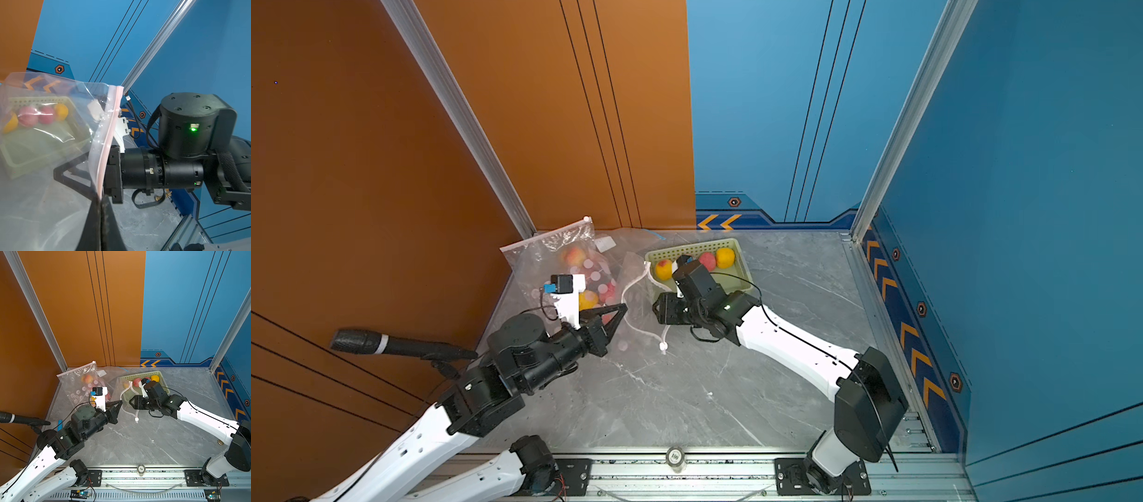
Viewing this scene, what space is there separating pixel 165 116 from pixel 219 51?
2.237 ft

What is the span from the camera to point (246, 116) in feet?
2.08

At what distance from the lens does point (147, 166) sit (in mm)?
199

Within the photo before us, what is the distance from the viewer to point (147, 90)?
881 millimetres

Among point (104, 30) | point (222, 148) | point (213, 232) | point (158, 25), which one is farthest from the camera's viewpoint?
point (158, 25)

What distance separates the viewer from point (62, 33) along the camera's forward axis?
1.664 feet

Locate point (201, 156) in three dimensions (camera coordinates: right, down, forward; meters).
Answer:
(0.086, 0.034, 0.183)

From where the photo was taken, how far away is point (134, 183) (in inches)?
7.89

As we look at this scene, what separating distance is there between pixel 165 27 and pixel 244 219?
877mm

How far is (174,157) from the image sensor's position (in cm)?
18.5

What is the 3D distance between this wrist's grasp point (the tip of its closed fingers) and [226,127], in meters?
0.15

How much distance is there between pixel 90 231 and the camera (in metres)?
0.06

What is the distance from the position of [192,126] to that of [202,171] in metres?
0.07

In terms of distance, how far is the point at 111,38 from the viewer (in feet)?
2.15

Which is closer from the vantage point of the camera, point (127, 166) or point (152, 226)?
point (127, 166)

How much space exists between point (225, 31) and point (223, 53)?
8.3cm

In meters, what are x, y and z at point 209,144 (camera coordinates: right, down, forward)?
(0.094, 0.020, 0.182)

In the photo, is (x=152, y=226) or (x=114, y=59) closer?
(x=152, y=226)

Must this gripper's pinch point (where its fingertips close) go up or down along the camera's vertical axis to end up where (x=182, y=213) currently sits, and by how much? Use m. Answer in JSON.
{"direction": "down", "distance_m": 0.362}

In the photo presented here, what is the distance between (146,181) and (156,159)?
31 millimetres

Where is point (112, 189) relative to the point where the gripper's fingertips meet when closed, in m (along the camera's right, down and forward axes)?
(0.000, 0.024, 0.079)

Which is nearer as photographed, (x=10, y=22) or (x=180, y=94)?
(x=180, y=94)

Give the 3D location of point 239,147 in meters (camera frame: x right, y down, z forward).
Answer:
(0.145, 0.027, 0.213)

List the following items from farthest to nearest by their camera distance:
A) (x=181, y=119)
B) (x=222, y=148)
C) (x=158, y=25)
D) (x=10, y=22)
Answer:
(x=158, y=25)
(x=10, y=22)
(x=222, y=148)
(x=181, y=119)

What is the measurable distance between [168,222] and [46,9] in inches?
34.04

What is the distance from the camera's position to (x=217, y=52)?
2.242 ft

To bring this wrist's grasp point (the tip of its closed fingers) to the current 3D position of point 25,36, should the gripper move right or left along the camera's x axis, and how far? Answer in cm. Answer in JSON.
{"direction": "left", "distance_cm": 33.6}
